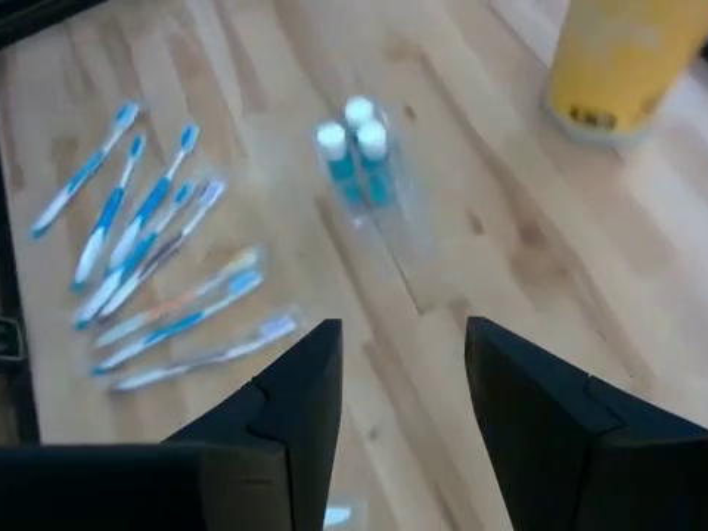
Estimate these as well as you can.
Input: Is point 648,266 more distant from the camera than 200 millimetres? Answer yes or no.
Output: Yes.
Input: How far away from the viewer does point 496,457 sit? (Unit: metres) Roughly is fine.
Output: 0.09 metres.
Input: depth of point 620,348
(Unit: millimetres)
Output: 401 millimetres.
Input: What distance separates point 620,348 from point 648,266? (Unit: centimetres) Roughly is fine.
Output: 8 centimetres.
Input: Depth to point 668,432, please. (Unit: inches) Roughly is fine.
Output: 2 inches.
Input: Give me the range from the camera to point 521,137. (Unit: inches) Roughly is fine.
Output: 18 inches.
